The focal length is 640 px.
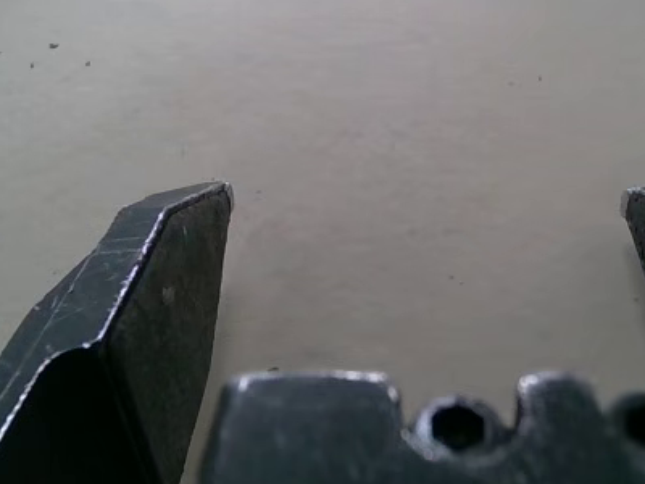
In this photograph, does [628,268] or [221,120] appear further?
[221,120]

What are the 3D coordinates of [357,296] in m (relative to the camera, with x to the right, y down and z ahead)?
(0.006, 0.009, 0.109)

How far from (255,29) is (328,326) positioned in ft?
0.27

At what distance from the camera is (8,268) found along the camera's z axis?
122 millimetres

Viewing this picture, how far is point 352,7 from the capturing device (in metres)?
0.15

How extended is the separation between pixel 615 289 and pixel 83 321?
0.261 ft

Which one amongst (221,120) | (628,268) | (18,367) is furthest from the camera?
(221,120)

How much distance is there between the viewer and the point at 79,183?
0.13 m

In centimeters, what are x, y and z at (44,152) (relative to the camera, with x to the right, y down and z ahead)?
(-5.8, -1.9, 13.9)

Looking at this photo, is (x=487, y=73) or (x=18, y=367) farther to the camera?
(x=487, y=73)

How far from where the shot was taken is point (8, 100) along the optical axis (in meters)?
0.15

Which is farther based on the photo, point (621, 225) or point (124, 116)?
point (124, 116)

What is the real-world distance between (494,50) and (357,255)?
60 millimetres

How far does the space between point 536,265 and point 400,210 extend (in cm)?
2.7

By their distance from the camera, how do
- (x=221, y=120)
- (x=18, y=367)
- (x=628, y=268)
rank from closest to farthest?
1. (x=18, y=367)
2. (x=628, y=268)
3. (x=221, y=120)

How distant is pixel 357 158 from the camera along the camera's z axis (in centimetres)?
12.6

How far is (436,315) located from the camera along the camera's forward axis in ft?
0.34

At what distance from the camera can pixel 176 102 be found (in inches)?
5.62

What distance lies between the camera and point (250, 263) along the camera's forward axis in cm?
11.6

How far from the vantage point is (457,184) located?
0.388 ft

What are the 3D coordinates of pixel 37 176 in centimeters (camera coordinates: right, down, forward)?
(-5.8, -1.4, 13.5)

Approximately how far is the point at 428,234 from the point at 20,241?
3.02 inches
